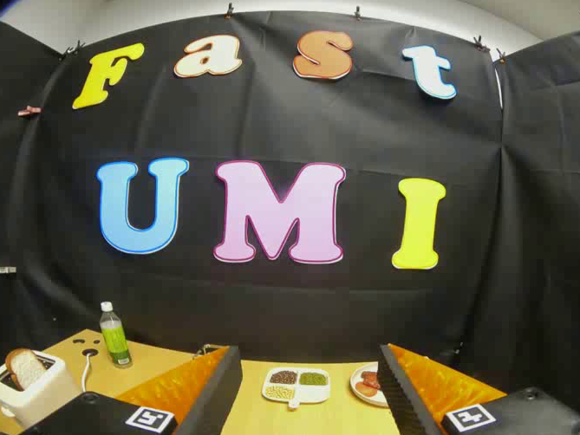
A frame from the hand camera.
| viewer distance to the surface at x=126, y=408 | 6.1 cm |
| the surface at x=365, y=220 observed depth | 78.4 cm |
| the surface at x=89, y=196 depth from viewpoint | 79.6 cm |
